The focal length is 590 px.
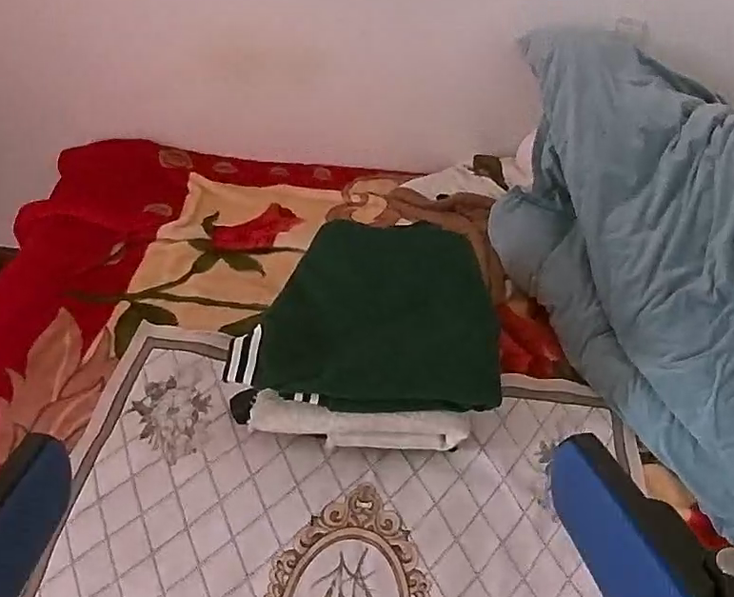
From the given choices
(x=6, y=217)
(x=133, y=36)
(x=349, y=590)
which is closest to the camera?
(x=349, y=590)

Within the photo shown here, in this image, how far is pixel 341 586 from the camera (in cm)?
58.7

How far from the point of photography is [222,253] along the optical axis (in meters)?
0.963

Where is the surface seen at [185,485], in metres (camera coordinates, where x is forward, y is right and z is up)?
(0.657, -0.214, -0.228)

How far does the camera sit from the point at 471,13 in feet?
3.180

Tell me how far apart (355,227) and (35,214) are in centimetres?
64.9

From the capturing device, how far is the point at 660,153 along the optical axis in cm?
80.9

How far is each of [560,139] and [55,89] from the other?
1.044 metres

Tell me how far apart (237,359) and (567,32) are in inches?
32.22

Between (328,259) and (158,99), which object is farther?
(158,99)

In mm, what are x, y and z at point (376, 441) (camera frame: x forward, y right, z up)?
(677, 13, -168)

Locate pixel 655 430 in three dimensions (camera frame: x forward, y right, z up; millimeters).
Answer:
(717, 396, -182)

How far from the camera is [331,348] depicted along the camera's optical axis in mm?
658

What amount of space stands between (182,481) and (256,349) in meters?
0.190

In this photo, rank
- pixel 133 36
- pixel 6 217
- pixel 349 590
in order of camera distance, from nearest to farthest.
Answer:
1. pixel 349 590
2. pixel 133 36
3. pixel 6 217

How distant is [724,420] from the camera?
667 millimetres

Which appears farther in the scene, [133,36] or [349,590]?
[133,36]

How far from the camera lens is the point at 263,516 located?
64.3cm

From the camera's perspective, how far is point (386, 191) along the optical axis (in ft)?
3.614

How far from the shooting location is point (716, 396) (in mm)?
680

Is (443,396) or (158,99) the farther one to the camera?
(158,99)

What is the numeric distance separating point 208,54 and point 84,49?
279 millimetres

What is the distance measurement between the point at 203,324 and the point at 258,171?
41.8 cm
